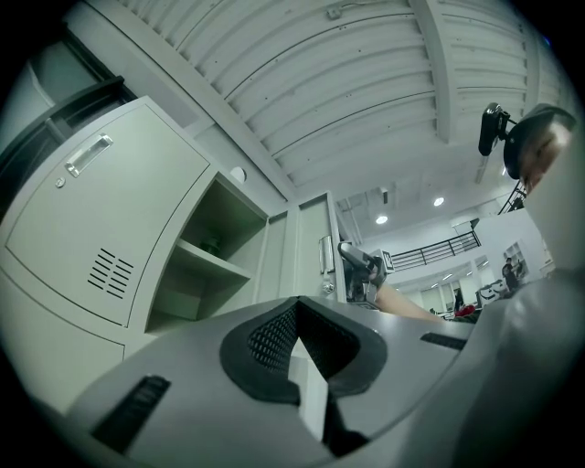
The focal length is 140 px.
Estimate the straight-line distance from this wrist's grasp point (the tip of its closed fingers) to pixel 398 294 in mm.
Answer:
333

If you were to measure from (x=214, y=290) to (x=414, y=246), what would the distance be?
7483mm

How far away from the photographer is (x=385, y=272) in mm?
284

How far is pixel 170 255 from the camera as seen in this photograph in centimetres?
22.2

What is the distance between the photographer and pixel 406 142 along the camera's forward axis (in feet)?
3.38

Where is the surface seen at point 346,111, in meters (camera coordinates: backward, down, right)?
(-0.957, -1.064, 0.482)

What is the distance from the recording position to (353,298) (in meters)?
0.29

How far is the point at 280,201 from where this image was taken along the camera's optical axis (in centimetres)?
155.8

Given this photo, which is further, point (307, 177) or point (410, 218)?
point (410, 218)

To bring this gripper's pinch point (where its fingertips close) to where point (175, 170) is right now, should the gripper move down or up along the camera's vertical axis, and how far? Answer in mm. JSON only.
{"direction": "up", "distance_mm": 197}

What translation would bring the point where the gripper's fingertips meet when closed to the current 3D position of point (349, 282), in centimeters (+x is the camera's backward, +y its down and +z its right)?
(-19.9, 7.1, 12.9)

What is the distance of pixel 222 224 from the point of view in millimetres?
561

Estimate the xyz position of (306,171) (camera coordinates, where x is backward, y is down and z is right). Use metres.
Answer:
(-1.524, -0.697, 0.162)

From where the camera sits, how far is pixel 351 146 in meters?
1.23

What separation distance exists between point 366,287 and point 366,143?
1475 millimetres

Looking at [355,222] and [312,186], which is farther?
[355,222]

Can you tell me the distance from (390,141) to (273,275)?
1.63 meters

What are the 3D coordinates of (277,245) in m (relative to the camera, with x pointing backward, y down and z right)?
(-0.445, 0.046, -0.049)

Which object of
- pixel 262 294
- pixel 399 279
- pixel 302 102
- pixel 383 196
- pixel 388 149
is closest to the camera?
pixel 262 294

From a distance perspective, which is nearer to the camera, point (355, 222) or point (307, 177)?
point (307, 177)

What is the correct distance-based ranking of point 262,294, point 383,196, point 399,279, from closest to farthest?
point 262,294
point 383,196
point 399,279

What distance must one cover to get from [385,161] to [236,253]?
5.208ft

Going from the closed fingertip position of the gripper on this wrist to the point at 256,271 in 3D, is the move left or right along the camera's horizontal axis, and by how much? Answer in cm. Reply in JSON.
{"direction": "left", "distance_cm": 12.8}

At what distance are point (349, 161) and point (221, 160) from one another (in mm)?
1264

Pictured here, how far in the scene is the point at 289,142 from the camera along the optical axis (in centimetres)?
125.5

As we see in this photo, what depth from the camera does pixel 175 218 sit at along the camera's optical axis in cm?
24.0

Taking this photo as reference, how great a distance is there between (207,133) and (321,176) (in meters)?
1.23
